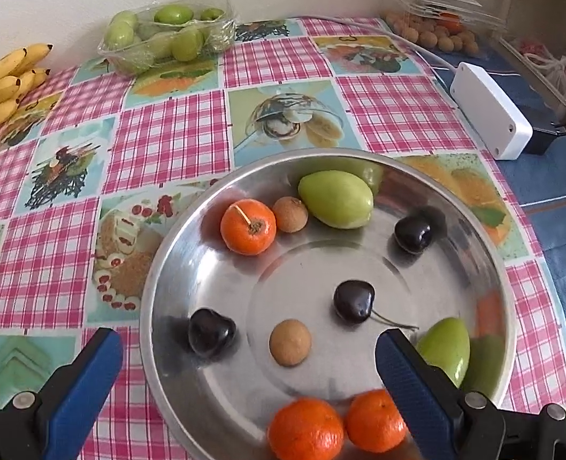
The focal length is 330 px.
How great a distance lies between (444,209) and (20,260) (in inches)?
14.11

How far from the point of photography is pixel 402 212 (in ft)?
0.771

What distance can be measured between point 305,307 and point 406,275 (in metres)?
0.074

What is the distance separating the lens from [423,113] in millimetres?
307

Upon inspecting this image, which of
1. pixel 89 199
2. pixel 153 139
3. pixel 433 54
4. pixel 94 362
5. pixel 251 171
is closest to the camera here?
pixel 94 362

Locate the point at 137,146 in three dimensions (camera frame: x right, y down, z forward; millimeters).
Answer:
(-142, -84, 294)

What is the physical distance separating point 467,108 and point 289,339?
0.307 meters

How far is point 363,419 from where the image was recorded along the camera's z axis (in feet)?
0.480

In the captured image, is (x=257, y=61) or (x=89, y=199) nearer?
(x=89, y=199)

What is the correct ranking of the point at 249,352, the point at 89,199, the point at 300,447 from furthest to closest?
the point at 89,199 > the point at 249,352 > the point at 300,447

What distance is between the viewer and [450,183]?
0.848 ft

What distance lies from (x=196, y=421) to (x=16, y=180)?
0.337 metres

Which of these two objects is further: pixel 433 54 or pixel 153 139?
pixel 433 54

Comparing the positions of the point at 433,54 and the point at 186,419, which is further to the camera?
the point at 433,54

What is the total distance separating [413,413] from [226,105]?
0.315 m

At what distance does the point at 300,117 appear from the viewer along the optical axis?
0.303m

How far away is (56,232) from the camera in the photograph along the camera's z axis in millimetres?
244

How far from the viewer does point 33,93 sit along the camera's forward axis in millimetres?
396

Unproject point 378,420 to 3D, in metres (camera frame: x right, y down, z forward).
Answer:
(0.051, 0.096, 0.143)

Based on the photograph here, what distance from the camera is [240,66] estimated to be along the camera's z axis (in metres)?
0.356

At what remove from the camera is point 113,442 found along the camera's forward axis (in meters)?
0.158

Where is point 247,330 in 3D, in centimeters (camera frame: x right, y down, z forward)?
(-2.2, 6.4, 20.1)

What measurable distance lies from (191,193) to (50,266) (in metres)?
0.141
